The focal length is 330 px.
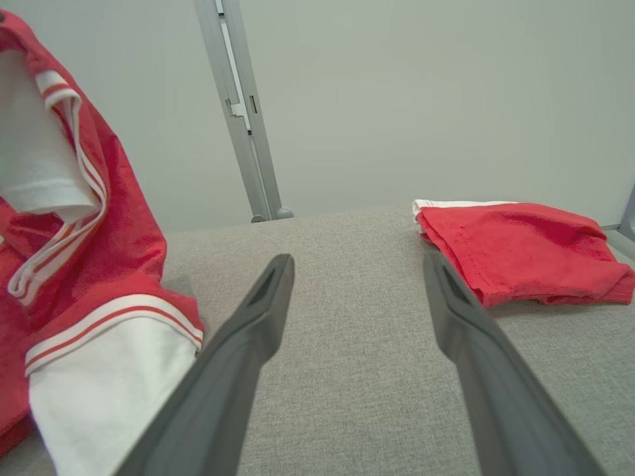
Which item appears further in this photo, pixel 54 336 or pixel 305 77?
pixel 305 77

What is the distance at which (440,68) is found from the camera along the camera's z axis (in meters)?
0.668

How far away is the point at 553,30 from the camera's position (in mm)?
625

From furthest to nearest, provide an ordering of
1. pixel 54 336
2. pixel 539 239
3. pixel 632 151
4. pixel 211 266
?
pixel 632 151 → pixel 211 266 → pixel 539 239 → pixel 54 336

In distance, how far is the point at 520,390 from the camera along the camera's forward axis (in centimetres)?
6.0

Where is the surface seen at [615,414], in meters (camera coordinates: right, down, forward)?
(0.183, 0.110, 0.179)

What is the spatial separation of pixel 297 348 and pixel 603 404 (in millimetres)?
208

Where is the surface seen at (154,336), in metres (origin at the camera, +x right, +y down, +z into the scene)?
(-0.106, 0.065, 0.221)

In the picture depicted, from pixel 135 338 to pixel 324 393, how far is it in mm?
127

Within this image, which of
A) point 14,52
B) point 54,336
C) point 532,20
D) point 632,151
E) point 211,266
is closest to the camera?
point 14,52

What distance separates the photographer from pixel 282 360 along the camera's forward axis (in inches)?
9.70

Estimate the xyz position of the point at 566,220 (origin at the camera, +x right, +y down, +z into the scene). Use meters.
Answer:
(0.233, -0.016, 0.284)

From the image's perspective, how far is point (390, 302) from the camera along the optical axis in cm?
28.3

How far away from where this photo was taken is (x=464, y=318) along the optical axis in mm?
77

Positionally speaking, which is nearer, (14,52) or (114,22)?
(14,52)

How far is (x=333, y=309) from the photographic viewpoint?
285mm

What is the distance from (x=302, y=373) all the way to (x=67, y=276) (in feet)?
0.618

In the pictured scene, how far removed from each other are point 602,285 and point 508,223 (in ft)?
0.293

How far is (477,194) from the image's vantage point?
2.618 feet

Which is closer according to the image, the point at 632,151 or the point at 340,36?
the point at 340,36

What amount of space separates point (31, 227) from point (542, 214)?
1.384 ft

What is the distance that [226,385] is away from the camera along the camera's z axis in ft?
0.220
